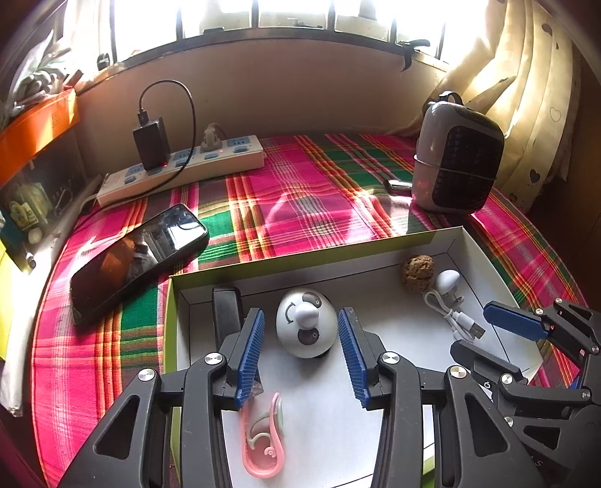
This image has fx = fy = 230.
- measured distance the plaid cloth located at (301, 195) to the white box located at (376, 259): 11.9 cm
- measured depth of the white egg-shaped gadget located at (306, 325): 12.8 cm
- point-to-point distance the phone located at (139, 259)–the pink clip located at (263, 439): 17.4 cm
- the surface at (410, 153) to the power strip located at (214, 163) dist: 34.1 cm
